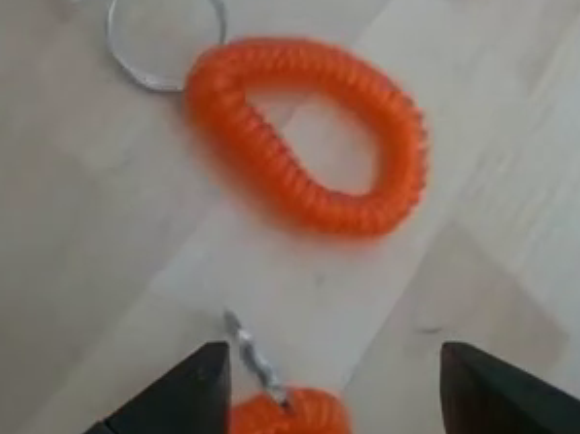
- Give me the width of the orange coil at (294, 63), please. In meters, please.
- ~0.056 m
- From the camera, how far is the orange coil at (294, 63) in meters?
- ~0.141 m
